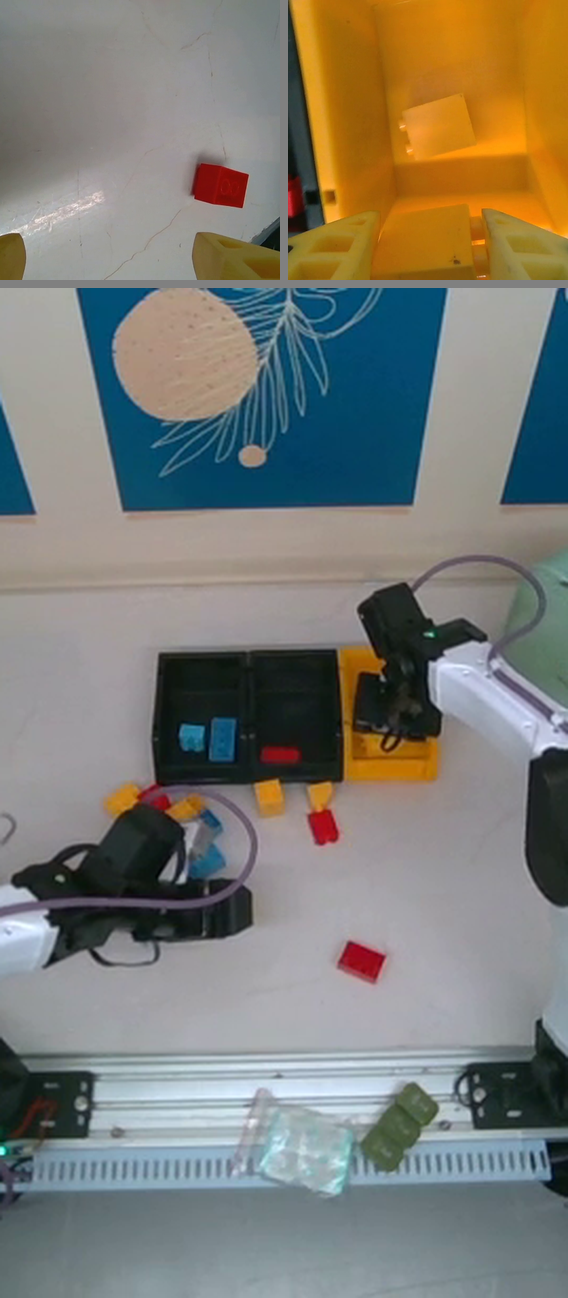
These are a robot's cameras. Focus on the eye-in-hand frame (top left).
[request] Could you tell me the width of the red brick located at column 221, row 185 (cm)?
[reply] I'd put it at 3.2 cm.
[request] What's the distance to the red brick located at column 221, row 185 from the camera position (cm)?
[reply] Roughly 20.8 cm from the viewpoint.
